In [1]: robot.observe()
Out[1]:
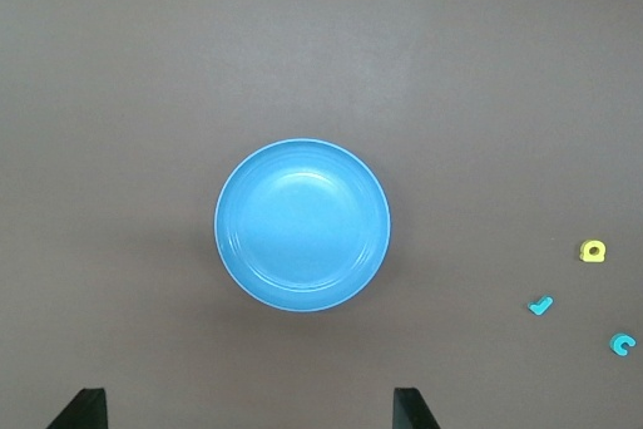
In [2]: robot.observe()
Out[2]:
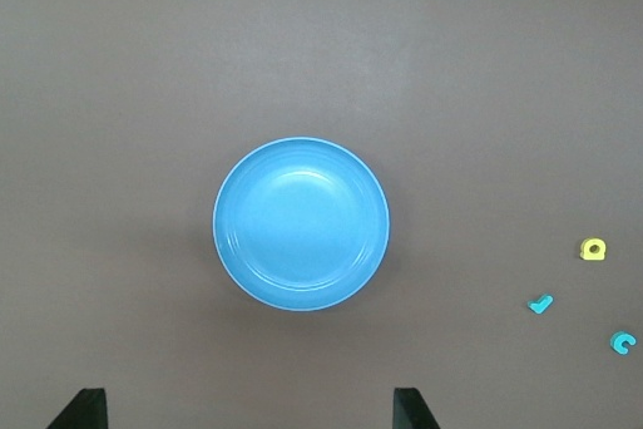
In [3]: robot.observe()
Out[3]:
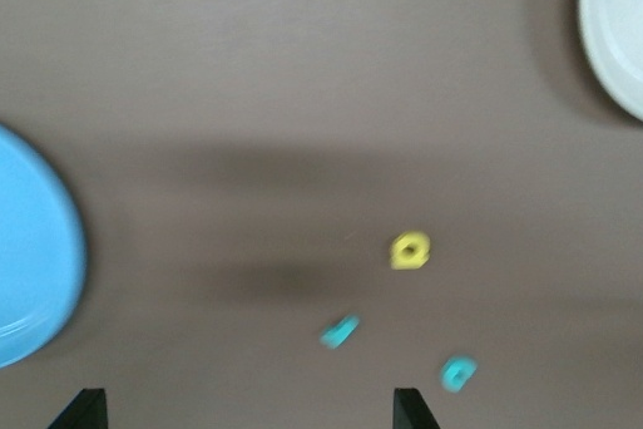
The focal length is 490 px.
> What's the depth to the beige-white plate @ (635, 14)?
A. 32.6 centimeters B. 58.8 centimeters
A
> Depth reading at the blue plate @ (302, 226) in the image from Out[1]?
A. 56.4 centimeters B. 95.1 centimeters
A
